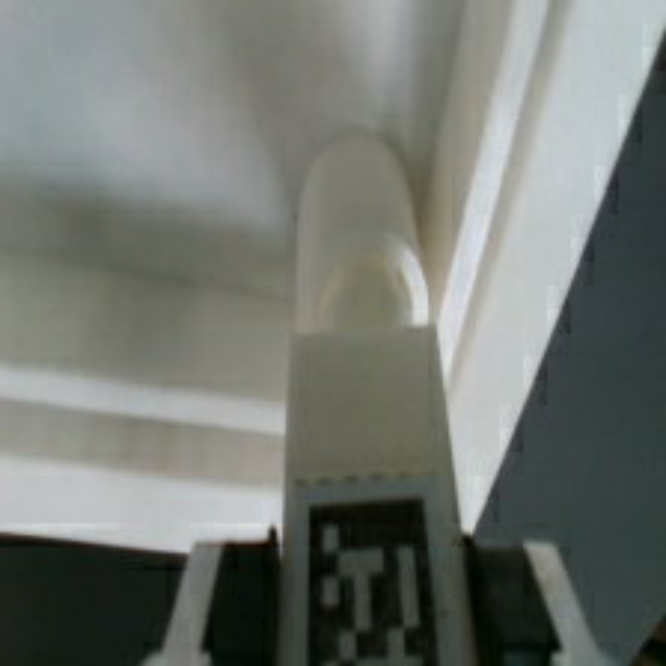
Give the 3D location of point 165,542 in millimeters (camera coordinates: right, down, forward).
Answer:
(-52, 36, 141)

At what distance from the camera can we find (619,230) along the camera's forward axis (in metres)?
0.147

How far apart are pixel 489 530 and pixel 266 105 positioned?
0.463 feet

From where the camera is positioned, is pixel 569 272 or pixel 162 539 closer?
pixel 569 272

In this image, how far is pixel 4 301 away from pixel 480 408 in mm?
126

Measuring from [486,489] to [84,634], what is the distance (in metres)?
0.175

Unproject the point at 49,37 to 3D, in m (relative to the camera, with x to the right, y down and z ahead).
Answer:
(-0.068, -0.038, 0.110)

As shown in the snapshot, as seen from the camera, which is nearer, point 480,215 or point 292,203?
point 480,215

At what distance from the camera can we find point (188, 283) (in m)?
0.138

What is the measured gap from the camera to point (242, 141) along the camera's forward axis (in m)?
0.123

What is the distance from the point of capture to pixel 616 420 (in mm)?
181

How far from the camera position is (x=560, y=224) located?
0.350 feet

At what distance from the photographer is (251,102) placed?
0.120 m

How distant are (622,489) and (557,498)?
0.028m

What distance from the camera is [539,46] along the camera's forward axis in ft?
0.301

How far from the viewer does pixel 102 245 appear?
0.131 metres

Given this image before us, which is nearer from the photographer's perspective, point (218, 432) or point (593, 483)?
point (218, 432)

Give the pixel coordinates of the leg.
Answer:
(370, 388)
